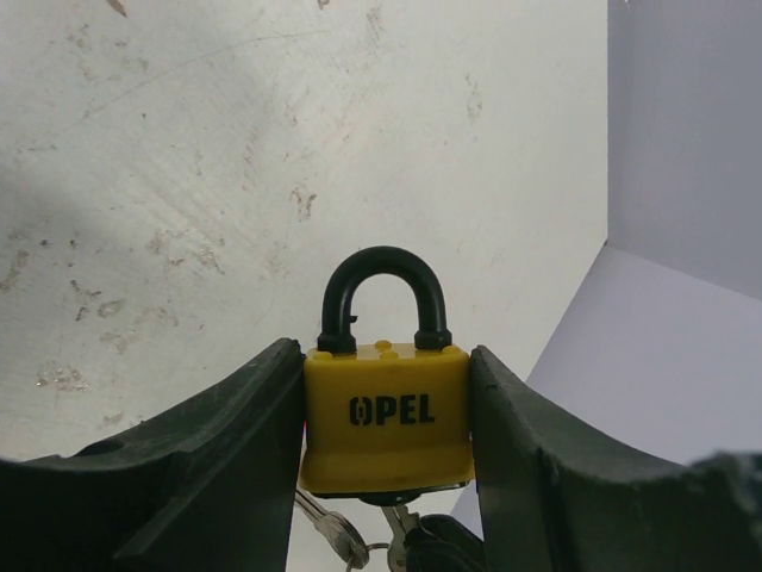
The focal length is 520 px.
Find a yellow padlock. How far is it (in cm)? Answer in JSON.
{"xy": [386, 390], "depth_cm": 12.8}
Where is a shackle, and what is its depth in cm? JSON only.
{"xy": [375, 261], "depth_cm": 13.5}
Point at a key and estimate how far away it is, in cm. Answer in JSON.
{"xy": [348, 545], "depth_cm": 16.1}
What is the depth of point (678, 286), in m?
0.82
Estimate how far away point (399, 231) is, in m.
0.35
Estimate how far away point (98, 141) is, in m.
0.18
